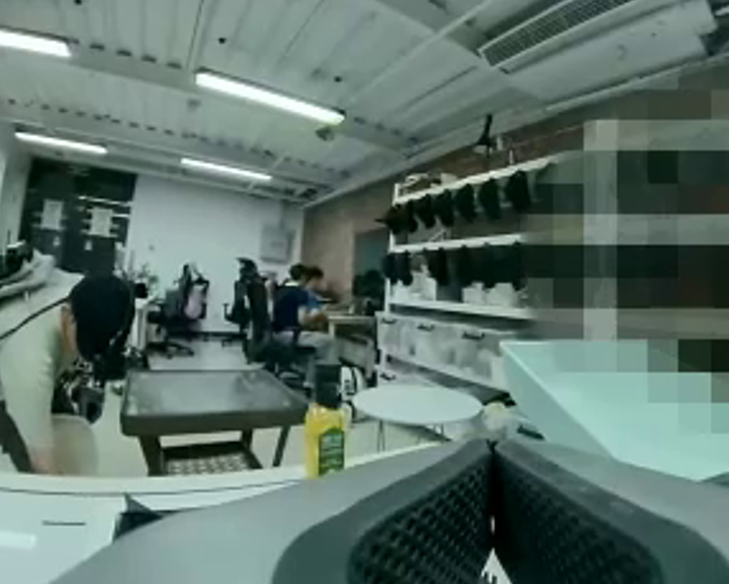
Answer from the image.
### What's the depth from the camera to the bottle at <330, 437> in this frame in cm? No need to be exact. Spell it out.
fifty-one centimetres

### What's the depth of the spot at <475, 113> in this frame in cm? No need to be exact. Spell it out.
three hundred sixty-five centimetres

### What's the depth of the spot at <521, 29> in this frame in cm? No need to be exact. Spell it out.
one hundred ninety-six centimetres

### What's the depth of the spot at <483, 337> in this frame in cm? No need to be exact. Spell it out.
two hundred twenty-seven centimetres

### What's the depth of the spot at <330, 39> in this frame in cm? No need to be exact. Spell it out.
two hundred eighty-three centimetres

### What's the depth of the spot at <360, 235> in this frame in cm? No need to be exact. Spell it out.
four hundred seventy-four centimetres

